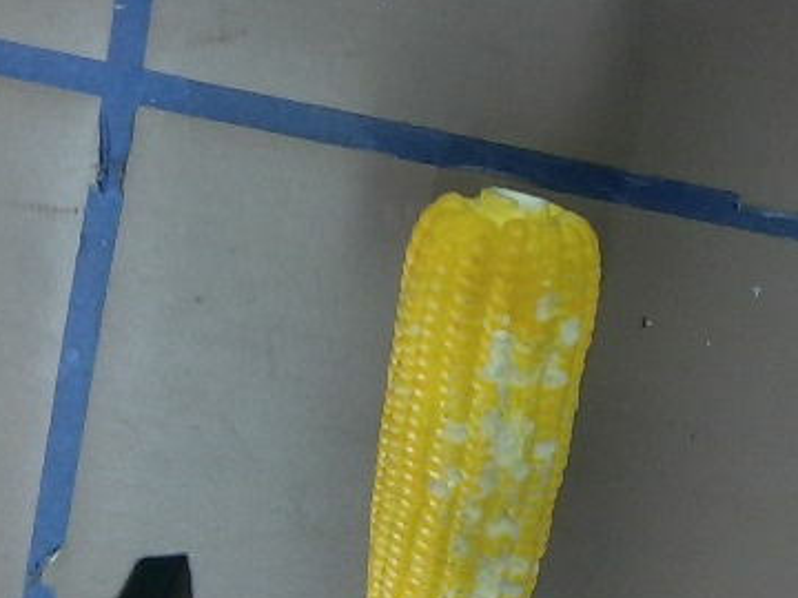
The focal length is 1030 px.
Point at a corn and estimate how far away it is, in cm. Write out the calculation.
Position in the image: (497, 297)
Edge pixels: (380, 452), (560, 479)
Apparent size = √((560 - 380)² + (479 - 452)²) = 182 px
Physical size ≈ 4.8 cm
Distance from the camera = focal length × physical size / apparent size = 1030 × 4.8 / 182 = 27.2 cm
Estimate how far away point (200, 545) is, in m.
0.313
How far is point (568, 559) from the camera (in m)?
0.315
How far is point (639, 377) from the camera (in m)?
0.302
